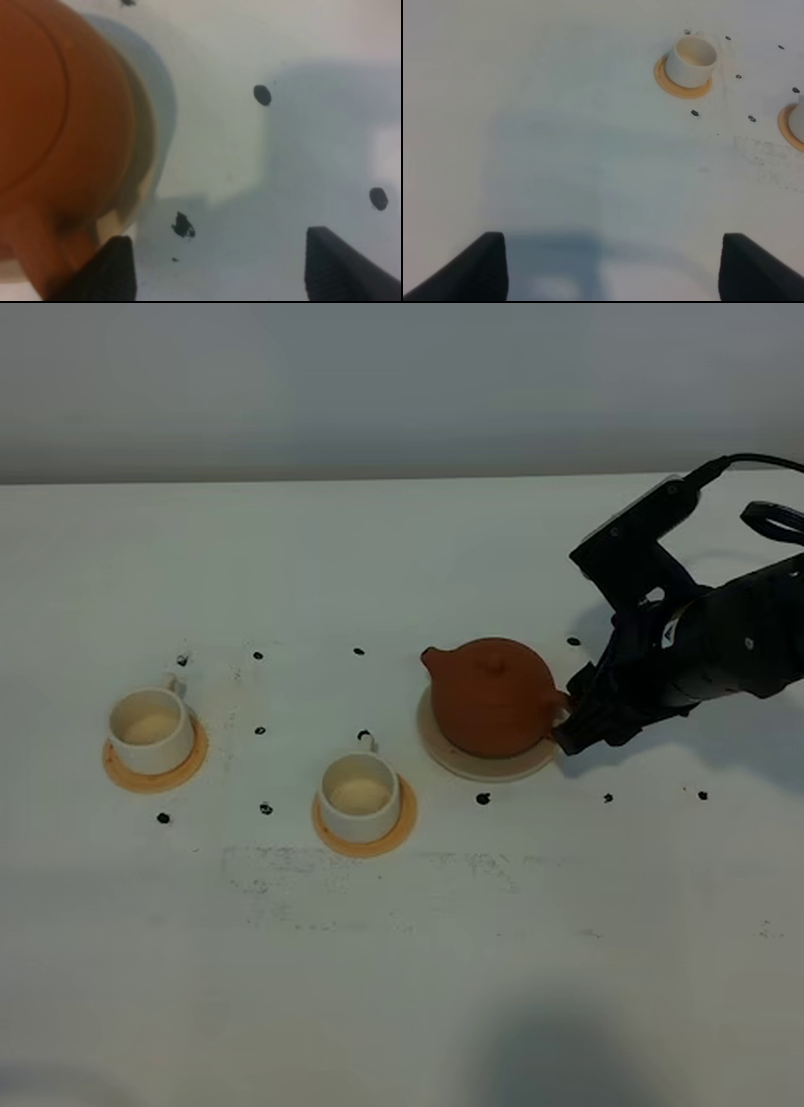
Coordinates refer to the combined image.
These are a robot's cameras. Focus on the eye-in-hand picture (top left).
Prompt: Lateral shift needed to align the end effector with the teapot at (62, 125) (metres)? Just the number. Count right as positive.
Response: -0.043

Prompt: Vertical offset of the teapot at (62, 125) w.r.t. gripper axis, tool frame. Report lengths in metres. Just the number. Count down as positive.
Response: -0.041

